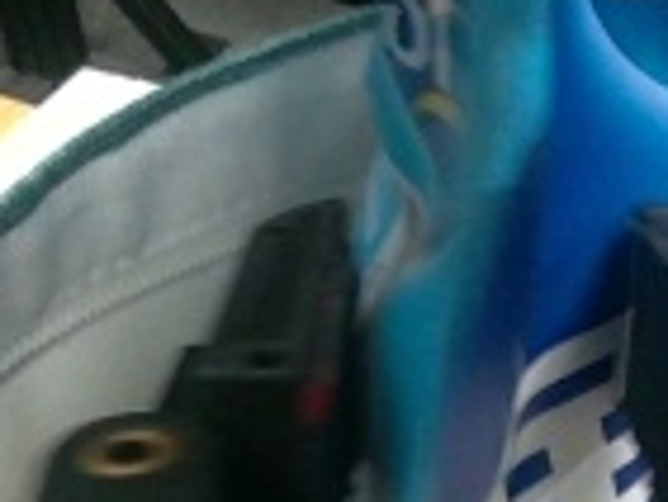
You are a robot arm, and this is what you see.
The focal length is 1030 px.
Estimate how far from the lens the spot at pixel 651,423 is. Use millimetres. about 87mm
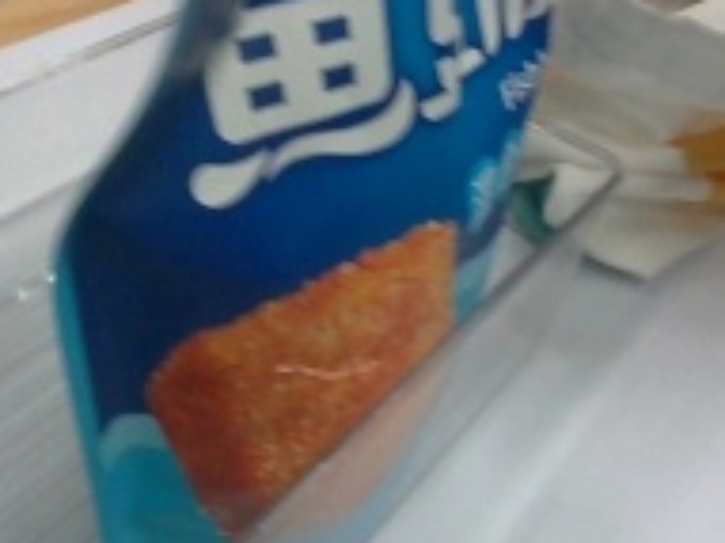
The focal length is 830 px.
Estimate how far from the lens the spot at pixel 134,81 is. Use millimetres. about 396mm
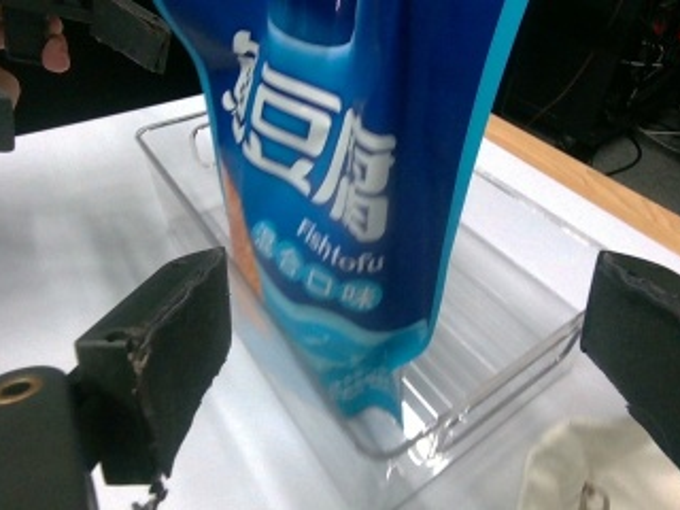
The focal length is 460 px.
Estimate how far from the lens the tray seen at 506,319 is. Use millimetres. about 287mm
